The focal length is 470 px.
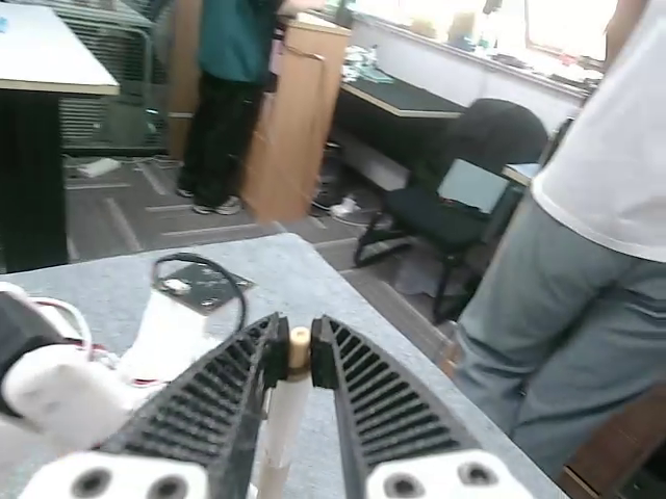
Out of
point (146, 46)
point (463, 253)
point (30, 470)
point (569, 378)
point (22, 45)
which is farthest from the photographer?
point (146, 46)

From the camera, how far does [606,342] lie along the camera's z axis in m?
0.734

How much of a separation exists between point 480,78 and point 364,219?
2.601ft

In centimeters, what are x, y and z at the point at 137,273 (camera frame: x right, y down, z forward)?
(-25.4, 3.9, 63.3)

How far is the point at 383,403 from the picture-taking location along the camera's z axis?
9.5 cm

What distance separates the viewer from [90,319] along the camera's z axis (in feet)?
1.808

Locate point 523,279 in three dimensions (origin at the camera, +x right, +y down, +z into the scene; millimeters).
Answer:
(319, 56, 771)

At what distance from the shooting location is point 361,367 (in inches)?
4.15

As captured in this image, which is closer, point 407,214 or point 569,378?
point 569,378

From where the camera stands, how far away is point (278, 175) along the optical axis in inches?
77.03

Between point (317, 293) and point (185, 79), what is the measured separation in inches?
71.03

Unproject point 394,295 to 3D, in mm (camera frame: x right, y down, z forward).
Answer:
(254, 194, 1789)

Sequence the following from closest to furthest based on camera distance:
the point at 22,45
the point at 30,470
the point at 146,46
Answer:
the point at 30,470 < the point at 22,45 < the point at 146,46

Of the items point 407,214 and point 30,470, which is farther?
point 407,214

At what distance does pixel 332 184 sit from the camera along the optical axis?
2410mm

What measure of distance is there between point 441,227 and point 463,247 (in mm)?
101

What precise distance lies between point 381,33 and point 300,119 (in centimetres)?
87.3

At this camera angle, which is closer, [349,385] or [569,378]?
[349,385]

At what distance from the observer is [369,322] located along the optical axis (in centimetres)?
65.9

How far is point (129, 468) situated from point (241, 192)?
2.080 meters

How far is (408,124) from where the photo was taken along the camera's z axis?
7.064 feet

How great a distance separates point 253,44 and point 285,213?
28.14 inches

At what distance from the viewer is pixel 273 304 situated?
0.646 meters
